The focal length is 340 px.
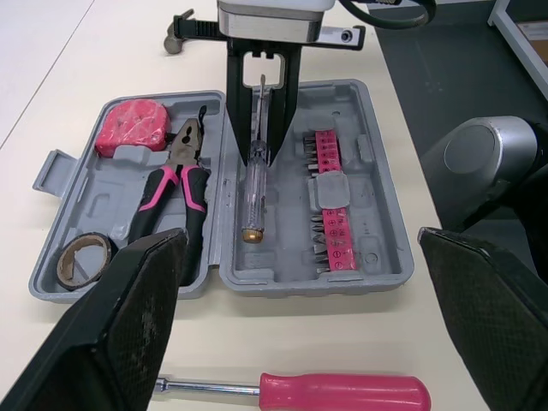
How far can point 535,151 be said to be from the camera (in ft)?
1.07

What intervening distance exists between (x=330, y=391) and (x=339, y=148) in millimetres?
172

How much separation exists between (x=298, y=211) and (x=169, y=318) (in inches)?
6.46

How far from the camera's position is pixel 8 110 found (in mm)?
373

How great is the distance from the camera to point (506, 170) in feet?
1.09

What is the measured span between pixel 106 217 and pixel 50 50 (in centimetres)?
33.4

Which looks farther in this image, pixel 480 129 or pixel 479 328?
pixel 480 129

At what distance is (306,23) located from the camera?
161 mm

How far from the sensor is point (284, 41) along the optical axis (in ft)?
0.56

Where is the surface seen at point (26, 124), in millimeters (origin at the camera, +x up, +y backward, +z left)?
(88, -353, 270)

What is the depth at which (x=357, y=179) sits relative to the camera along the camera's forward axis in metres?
0.25

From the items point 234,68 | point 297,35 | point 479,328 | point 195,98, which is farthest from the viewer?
point 195,98

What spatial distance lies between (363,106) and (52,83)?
1.204ft

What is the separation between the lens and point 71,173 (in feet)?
0.92

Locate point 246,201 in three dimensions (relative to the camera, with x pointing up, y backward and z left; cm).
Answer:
(0.3, -22.4, 2.0)

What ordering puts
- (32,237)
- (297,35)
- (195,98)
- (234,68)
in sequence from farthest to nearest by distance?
(195,98), (32,237), (234,68), (297,35)

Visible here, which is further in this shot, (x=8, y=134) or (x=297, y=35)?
(x=8, y=134)

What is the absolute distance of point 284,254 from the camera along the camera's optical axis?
223mm

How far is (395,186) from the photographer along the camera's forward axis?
0.822 feet

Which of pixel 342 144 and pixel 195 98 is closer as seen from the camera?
pixel 342 144

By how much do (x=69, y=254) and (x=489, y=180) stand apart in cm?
38.7

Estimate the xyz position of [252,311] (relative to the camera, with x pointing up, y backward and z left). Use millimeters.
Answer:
(-67, -211, 16)

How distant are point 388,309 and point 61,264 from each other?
0.22m
